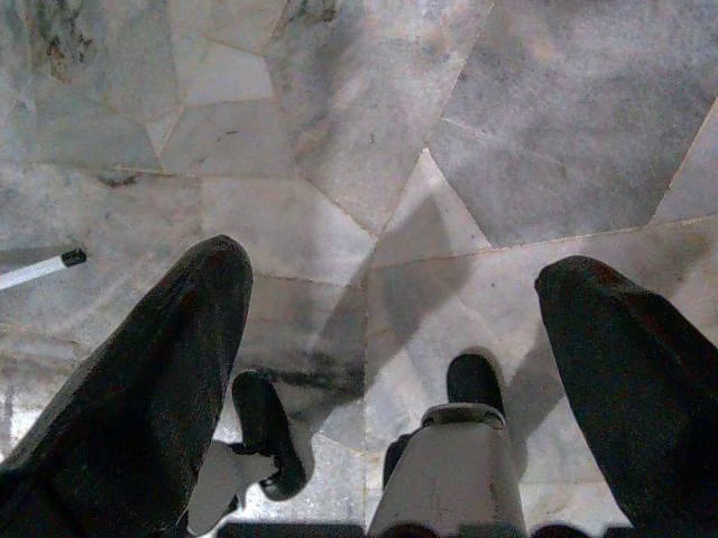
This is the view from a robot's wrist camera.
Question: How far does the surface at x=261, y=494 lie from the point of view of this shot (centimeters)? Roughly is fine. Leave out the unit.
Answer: 68

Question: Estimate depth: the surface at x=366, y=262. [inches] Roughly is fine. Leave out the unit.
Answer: 26

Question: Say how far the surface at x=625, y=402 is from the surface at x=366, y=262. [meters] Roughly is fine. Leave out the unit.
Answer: 0.60

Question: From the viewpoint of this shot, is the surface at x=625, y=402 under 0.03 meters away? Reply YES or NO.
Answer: NO.

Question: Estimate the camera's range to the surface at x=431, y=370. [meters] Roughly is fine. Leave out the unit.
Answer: 0.64

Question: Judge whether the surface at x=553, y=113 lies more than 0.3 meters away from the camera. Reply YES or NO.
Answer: YES.

